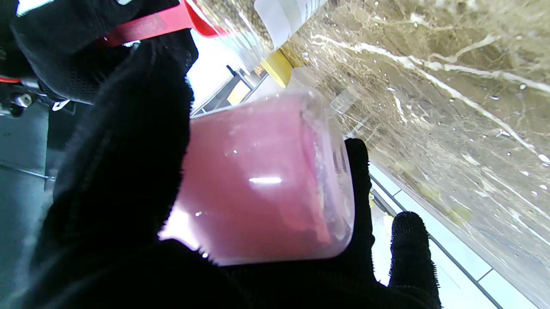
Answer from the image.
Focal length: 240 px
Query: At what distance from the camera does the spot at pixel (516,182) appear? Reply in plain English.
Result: In camera coordinates, the spot at pixel (516,182) has a depth of 0.169 meters.
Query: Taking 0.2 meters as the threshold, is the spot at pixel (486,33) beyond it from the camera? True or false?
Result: False
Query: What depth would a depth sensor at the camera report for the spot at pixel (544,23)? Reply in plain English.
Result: The spot at pixel (544,23) lies at roughly 0.085 meters from the camera.
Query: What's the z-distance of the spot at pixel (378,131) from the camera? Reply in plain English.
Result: The distance between the lens and the spot at pixel (378,131) is 0.324 meters.
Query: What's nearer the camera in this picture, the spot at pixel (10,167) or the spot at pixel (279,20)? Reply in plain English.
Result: Of the spot at pixel (10,167) and the spot at pixel (279,20), the camera is closer to the spot at pixel (279,20).
